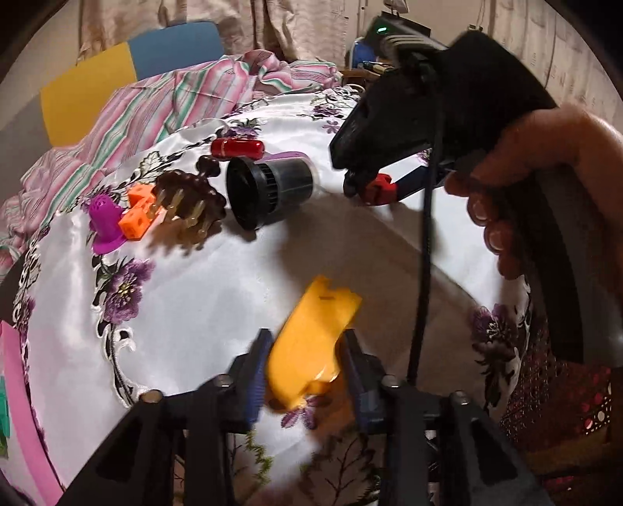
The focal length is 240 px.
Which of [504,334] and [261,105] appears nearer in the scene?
[504,334]

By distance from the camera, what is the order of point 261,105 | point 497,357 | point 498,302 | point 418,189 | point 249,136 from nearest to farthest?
point 497,357
point 498,302
point 418,189
point 249,136
point 261,105

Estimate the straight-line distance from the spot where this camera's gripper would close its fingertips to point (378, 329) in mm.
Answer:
42

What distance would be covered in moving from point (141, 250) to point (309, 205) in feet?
0.498

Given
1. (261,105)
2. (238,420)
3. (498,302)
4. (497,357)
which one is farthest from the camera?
(261,105)

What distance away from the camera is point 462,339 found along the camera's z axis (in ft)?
0.411

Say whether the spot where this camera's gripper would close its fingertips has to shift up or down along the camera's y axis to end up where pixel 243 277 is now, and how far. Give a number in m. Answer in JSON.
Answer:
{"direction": "up", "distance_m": 0.031}

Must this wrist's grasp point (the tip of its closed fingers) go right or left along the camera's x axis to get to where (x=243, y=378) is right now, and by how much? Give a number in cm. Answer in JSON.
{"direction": "left", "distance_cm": 2.3}

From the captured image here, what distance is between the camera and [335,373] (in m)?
0.101

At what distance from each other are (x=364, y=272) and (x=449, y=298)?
0.209 ft

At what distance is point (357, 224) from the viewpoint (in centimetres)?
18.8

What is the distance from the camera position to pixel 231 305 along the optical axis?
141mm

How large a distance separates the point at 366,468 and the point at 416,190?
205mm

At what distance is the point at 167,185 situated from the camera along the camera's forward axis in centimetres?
14.1

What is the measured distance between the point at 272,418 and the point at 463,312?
137 millimetres

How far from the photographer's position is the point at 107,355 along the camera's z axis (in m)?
0.115

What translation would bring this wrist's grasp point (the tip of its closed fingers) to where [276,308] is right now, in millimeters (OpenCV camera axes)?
(-17, -13, 10)

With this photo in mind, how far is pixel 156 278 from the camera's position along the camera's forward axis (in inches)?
5.95

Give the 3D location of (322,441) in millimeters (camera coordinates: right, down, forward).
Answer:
(8, 81, 94)

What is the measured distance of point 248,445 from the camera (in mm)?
91

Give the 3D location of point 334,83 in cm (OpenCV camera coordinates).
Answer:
(8.4, -56.0, 54.8)

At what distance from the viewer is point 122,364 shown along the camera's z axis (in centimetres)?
11.0

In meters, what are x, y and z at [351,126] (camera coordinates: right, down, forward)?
(0.024, -0.076, 0.107)

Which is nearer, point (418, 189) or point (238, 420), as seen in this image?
point (238, 420)

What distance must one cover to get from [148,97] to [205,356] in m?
0.678

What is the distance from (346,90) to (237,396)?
72.8 cm
